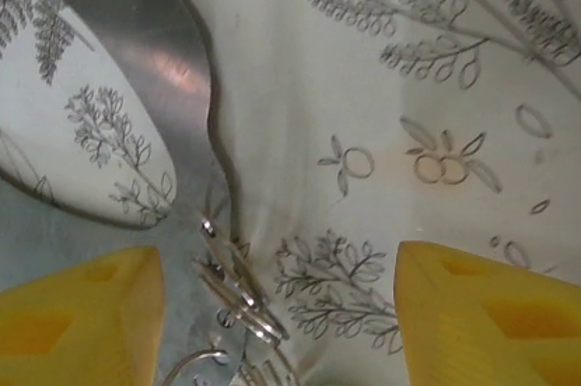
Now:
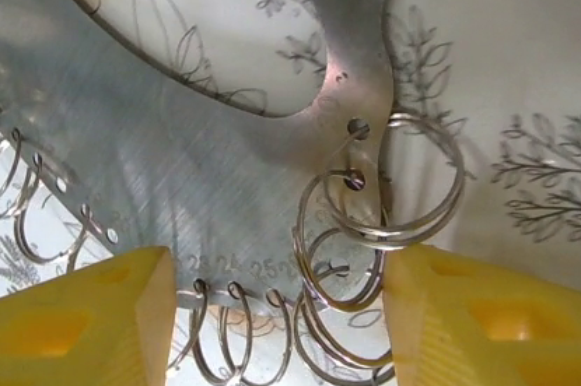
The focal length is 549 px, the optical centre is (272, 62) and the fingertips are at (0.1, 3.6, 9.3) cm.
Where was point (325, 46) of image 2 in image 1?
[153, 180]
